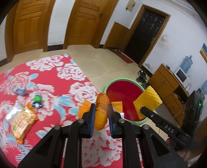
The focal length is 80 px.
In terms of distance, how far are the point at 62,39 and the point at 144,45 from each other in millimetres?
2226

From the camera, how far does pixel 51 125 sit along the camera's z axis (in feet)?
0.46

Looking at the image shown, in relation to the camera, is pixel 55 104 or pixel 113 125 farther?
pixel 55 104

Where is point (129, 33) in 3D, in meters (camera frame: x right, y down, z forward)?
(0.866, -1.692, 2.057)

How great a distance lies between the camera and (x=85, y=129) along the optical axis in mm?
68

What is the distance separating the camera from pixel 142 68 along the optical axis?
215.3cm

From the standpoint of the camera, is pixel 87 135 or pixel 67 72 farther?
pixel 67 72

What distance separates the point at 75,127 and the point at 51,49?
1750 millimetres

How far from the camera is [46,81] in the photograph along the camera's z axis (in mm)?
212

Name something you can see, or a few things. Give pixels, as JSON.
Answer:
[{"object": "orange foam net", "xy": [101, 103]}]

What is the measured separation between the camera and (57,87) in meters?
0.21

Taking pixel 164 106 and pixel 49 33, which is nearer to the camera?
pixel 49 33

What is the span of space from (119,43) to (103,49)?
25.24 inches

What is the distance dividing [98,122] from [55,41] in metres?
1.72

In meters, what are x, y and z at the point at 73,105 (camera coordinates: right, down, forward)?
(-0.078, 0.054, 0.196)

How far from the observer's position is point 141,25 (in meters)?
1.79

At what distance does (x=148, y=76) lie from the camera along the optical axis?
6.703ft

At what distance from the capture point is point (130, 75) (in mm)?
1631
